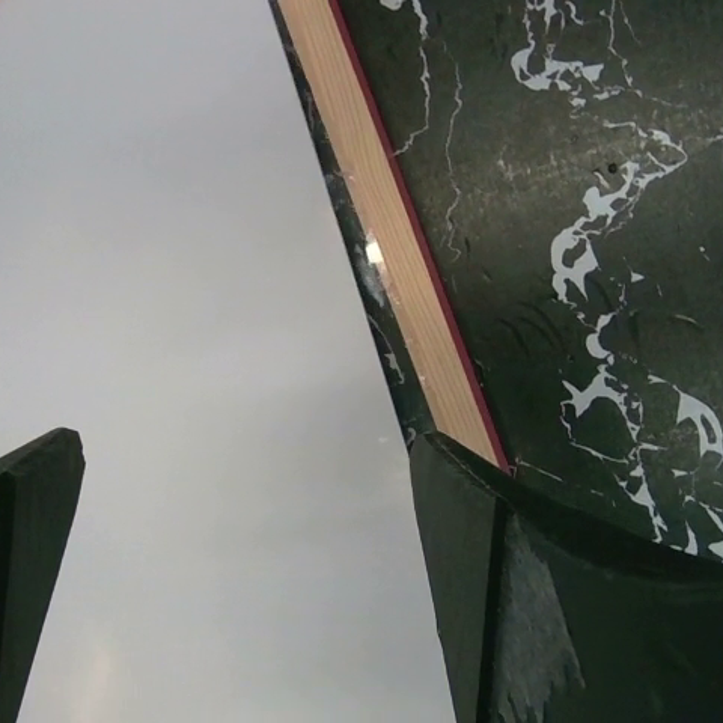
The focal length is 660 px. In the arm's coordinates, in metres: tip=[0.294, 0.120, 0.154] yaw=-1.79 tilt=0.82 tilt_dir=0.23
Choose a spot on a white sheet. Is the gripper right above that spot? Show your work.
White sheet: at (38, 241)
Going straight down, the gripper lands at: (394, 361)
Error right in the image: about -0.187 m
Error up in the image: about 0.054 m
Image right, in the arm's axes = (cos(yaw), sin(yaw)) = (cos(-1.79), sin(-1.79)) = (-0.217, -0.976)
Image up, in the arm's axes = (-sin(yaw), cos(yaw)) = (0.976, -0.217)
Move = error right * image right + error up * image up = -0.187 * (-0.217, -0.976) + 0.054 * (0.976, -0.217) = (0.093, 0.171) m
New position = tip + move = (0.294, 0.120) + (0.093, 0.171) = (0.387, 0.291) m
Distance to move = sqrt(0.093^2 + 0.171^2) = 0.195 m
Lined up (within 0.02 m)? 0.195 >= 0.02, so no
